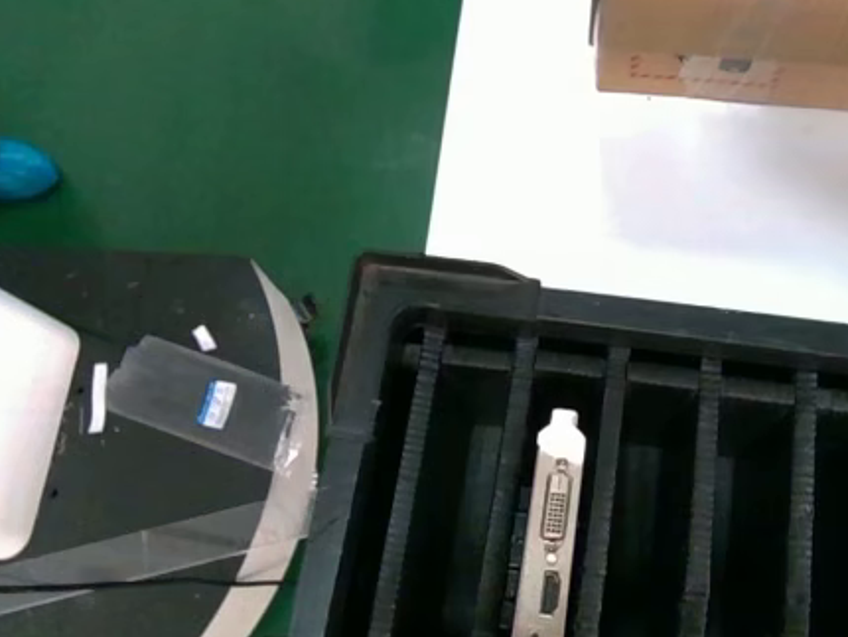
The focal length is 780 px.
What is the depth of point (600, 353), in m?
0.334
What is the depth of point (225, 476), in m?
0.898
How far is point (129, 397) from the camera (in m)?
0.927
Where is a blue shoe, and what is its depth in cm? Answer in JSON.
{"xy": [24, 172], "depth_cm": 126.3}
